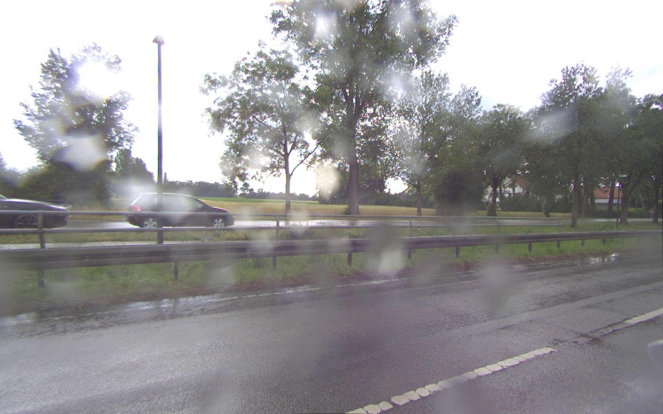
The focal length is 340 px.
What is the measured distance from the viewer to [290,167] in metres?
25.3

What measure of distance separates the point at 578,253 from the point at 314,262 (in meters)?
10.9

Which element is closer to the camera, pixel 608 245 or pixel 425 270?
pixel 425 270

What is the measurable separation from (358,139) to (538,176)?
15.2 meters

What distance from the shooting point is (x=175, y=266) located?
23.6 ft

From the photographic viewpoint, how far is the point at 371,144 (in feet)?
90.9

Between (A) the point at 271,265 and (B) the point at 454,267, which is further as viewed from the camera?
(B) the point at 454,267

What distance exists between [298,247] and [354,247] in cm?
151

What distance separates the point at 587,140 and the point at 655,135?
1328 centimetres

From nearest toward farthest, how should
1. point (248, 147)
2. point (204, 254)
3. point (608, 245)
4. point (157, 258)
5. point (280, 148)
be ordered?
point (157, 258) → point (204, 254) → point (608, 245) → point (248, 147) → point (280, 148)

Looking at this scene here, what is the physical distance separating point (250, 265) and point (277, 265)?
2.51 feet

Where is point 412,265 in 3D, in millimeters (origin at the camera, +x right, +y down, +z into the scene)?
(1952, 1334, 8487)

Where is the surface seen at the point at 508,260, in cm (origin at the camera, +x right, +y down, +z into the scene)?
(521, 145, 1013)

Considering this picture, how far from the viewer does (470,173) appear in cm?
3683

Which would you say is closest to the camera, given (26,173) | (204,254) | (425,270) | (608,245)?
(26,173)

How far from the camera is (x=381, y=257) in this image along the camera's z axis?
9.38 m

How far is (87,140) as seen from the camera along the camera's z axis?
2134 millimetres

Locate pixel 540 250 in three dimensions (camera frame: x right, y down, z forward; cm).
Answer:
(711, 137, 1170)

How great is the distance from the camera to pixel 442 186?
3645 cm

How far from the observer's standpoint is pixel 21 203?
1.92 m

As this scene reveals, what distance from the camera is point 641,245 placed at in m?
16.0

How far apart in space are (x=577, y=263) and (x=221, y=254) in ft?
31.9

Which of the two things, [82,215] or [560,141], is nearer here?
[82,215]
